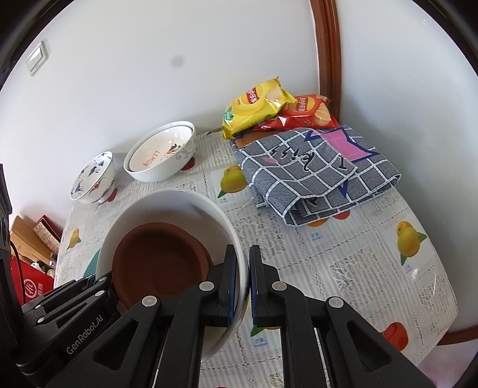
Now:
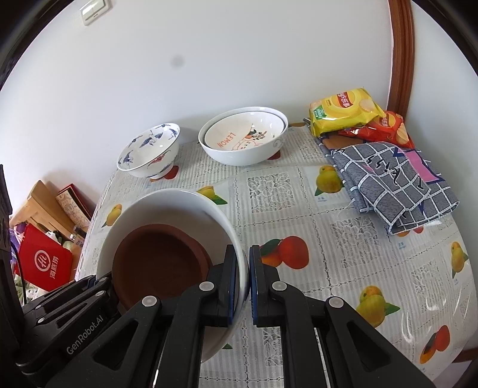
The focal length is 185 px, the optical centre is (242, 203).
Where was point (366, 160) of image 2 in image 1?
[269, 152]
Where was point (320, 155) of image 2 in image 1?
[231, 156]
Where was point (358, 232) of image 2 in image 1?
[258, 228]
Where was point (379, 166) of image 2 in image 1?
[285, 156]
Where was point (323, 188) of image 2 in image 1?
[226, 189]
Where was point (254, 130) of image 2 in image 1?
[175, 145]
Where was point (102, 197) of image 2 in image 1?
[66, 223]
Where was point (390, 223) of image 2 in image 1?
[282, 215]
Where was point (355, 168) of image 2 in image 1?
[250, 164]
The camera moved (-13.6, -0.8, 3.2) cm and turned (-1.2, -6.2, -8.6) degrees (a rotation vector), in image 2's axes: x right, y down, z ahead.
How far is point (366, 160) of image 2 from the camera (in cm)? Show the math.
Same point in image 1: (269, 152)
Lens distortion: too large to triangulate
Estimated depth ~ 28.6 cm
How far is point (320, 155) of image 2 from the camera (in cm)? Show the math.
Same point in image 1: (231, 156)
Lens distortion: too large to triangulate
Estimated depth ~ 37.1 cm
